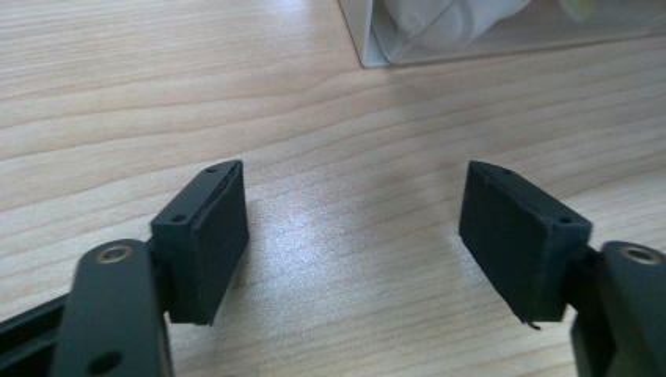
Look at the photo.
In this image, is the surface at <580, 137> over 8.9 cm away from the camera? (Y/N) Y
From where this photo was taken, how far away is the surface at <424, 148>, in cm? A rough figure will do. About 13 cm
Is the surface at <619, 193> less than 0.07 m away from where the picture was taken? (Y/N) N
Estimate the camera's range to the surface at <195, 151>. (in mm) About 120 mm
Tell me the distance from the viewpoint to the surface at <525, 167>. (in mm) About 127 mm
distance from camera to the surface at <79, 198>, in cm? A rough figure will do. About 11 cm
